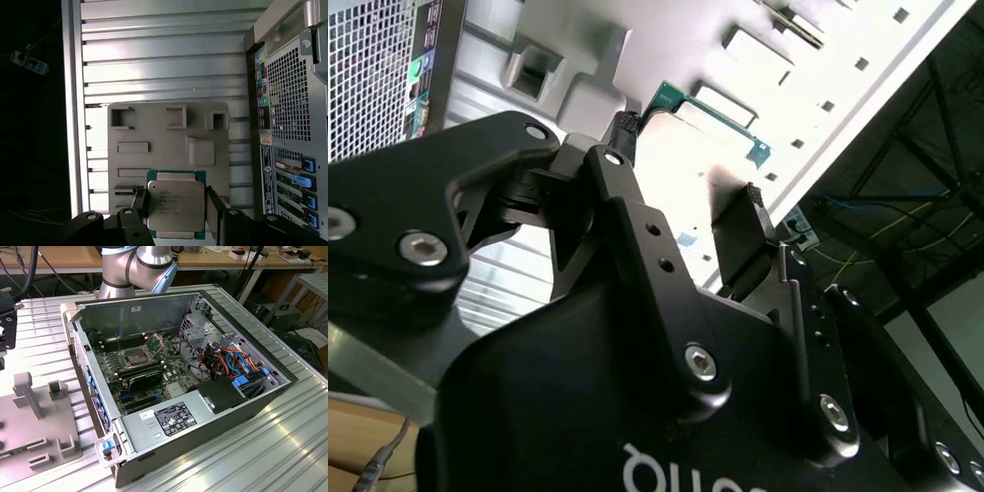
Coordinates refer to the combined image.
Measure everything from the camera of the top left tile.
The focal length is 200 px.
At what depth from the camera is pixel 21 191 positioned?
122.7 cm

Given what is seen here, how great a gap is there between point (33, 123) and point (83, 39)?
1.056m

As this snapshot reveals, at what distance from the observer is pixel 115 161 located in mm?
369

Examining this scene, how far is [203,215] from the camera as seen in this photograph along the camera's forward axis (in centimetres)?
15.0

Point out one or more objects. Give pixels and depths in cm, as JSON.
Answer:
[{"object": "pale grey slotted fixture plate", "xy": [169, 139], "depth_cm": 36.5}, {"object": "cpu", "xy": [176, 204], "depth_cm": 15.1}]

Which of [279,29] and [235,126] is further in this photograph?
[235,126]

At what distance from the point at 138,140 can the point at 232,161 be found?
0.574 feet

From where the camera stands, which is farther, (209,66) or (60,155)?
(60,155)

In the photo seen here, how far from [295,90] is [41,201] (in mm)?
1422

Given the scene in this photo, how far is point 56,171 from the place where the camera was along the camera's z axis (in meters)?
1.215

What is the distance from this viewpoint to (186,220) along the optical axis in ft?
0.494

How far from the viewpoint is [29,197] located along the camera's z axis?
4.026ft

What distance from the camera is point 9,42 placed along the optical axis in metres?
1.223

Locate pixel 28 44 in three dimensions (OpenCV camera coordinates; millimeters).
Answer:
(-820, -501, 1218)

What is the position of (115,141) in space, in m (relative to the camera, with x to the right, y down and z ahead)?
(-0.087, 0.026, 0.370)

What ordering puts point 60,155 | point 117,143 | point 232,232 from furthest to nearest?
point 60,155
point 117,143
point 232,232

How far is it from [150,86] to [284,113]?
21.9 centimetres

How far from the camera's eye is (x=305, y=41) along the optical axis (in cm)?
21.2
